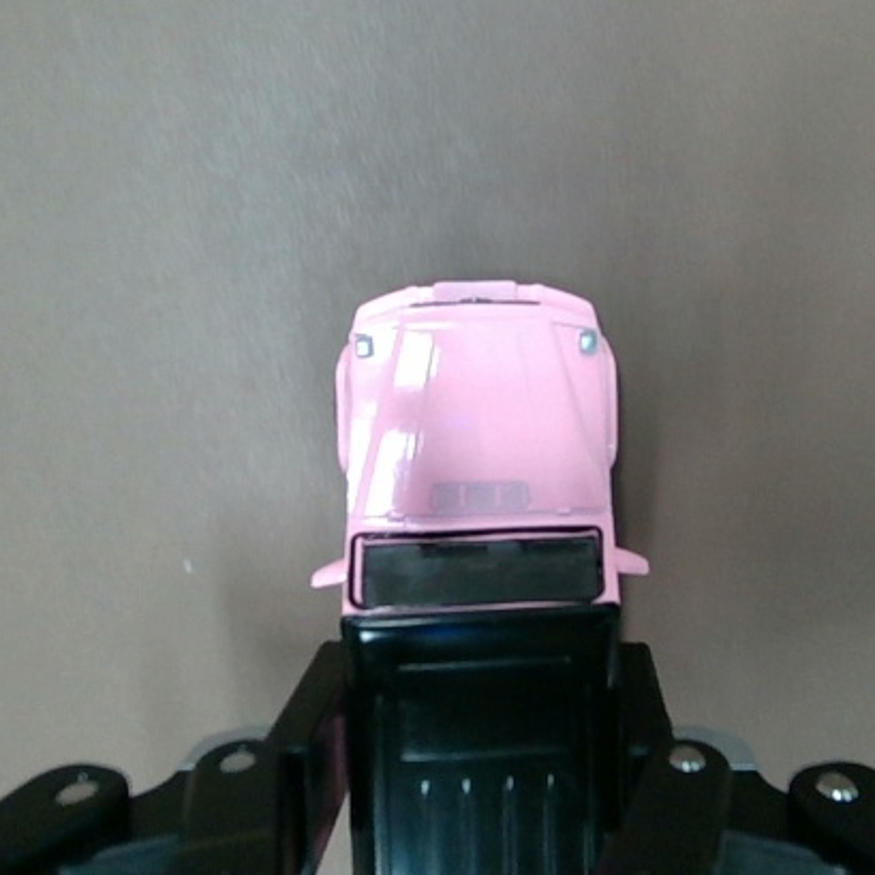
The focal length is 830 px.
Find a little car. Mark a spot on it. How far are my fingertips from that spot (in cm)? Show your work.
Where the fingertips would meet: pixel (483, 684), depth ~ 16.4 cm
Little car: pixel (478, 392), depth ~ 13.7 cm
Forward = object depth - fingertip depth = 13.7 - 16.4 = -2.7 cm
Right of the fingertips ~ 0.1 cm
Down from the fingertips ~ -5.9 cm
Total distance = sqrt(forward**2 + right**2 + down**2) = sqrt((-2.7)**2 + 0.1**2 + (-5.9)**2) = 6.5 cm
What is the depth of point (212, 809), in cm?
10.2
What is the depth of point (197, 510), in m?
0.17
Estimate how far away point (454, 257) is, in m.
0.17
